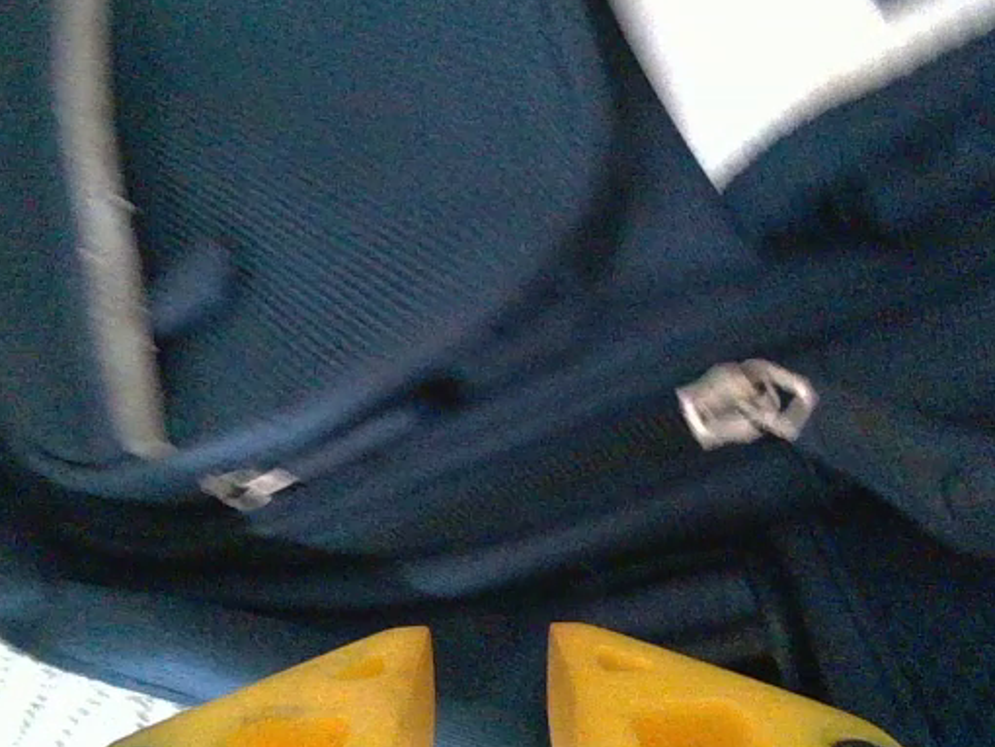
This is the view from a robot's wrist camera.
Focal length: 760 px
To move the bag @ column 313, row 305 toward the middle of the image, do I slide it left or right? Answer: right
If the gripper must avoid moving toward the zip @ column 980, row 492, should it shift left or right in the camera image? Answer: left
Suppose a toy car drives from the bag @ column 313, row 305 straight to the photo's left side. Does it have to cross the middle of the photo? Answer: no
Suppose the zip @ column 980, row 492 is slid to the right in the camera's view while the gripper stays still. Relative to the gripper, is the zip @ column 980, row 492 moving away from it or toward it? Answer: away from it
